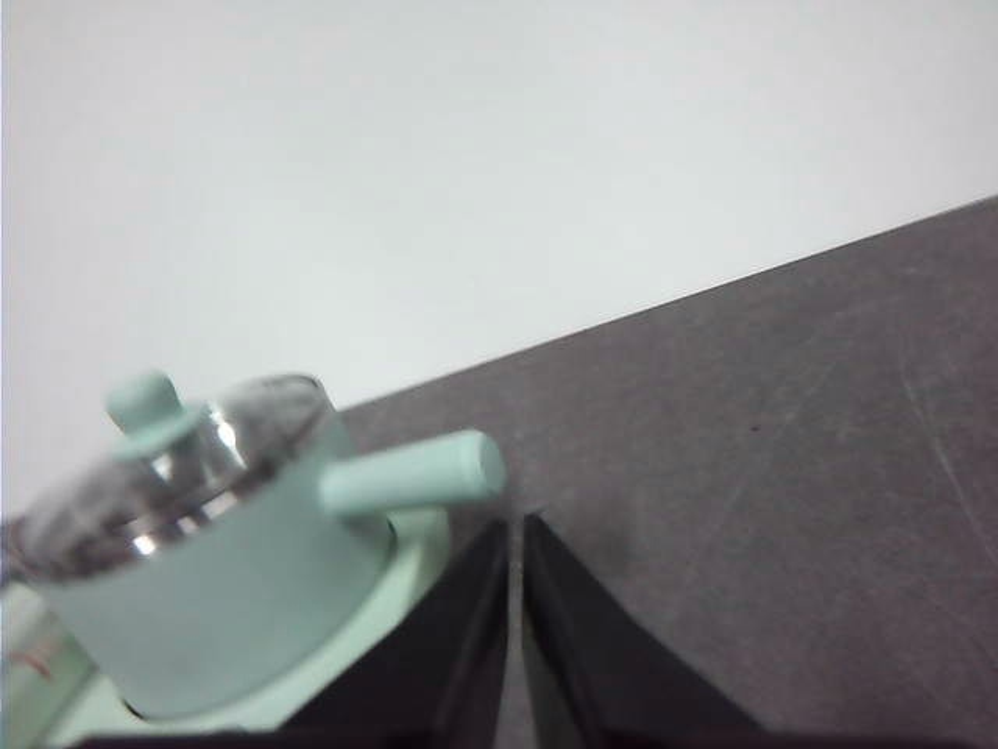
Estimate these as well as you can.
hmm, the pot at (220,571)... left of my hand or right? Use a full sentence. Answer: Measured against the claw, the pot at (220,571) lies left.
In the camera's picture, would you move the gripper up or down to point at the pot at (220,571)? Use a full sentence. Answer: As shown by the wrist cam, the gripper reaches the pot at (220,571) in aim by moving down.
Quick check: fingertips to the pot at (220,571), along the approach axis, how far? Measure in inches. Use a full sentence. Answer: The approach-axis offset between the TCP and the pot at (220,571) is 5.7 inches.
